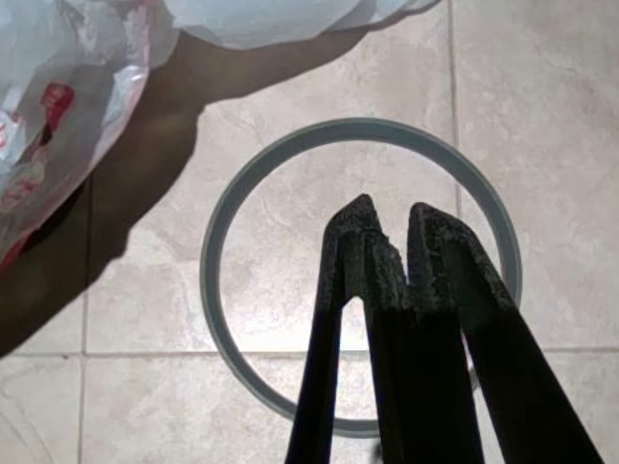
How far off is point 218,243 from whoever took this picture?
64.2 cm.
How far off is point 603,179 from whoever took this picture?
64.1 cm.
How far off is point 460,64 from whoever took this picture?
66.3 cm.
